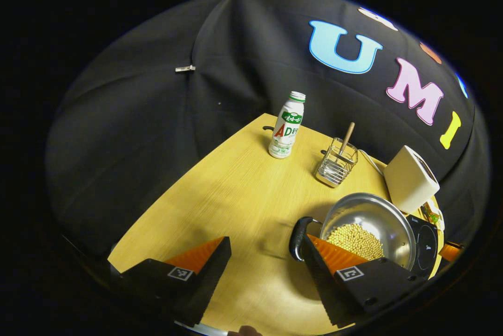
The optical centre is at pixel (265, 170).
Please state where the drink bottle is relative to the camera as three numbers (x, y, z) in inches, using axes x right, y down, z forward.
=> (1.6, -4.6, 12.9)
